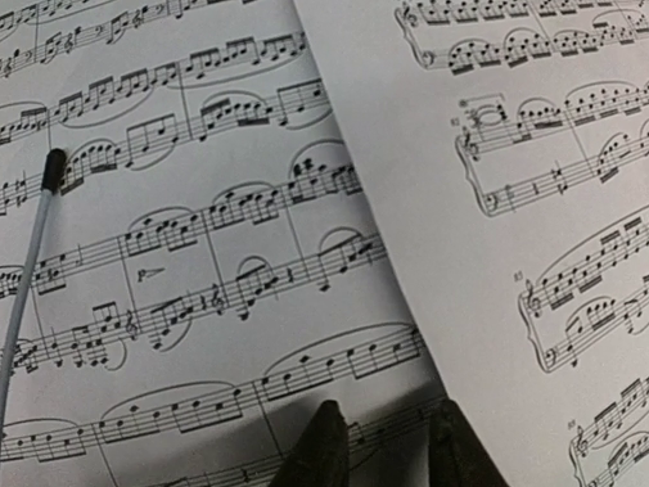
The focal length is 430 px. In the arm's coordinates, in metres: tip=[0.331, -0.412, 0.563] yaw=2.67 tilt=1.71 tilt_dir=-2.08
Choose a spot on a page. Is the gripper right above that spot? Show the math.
Page: at (576, 213)
Spot straight below the gripper: (399, 445)
Gap right in the image ≈ 0.066 m
Gap up in the image ≈ 0.043 m
Image right, in the arm's axes = (cos(yaw), sin(yaw)) = (cos(2.67), sin(2.67)) = (-0.891, 0.454)
Image up, in the arm's axes = (-sin(yaw), cos(yaw)) = (-0.454, -0.891)
Move = gap right × image right + gap up × image up = 0.066 × (-0.891, 0.454) + 0.043 × (-0.454, -0.891) = (-0.078, -0.008) m
New position = tip + move = (0.331, -0.412) + (-0.078, -0.008) = (0.253, -0.420) m
Length of the move = √((-0.078)² + (-0.008)²) = 0.078 m
Lined up (within 0.02 m)? 0.078 ≥ 0.02, so no
